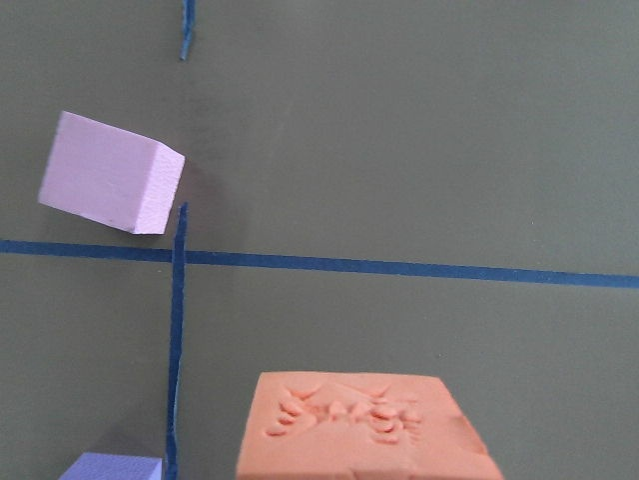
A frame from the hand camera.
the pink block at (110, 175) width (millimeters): 59
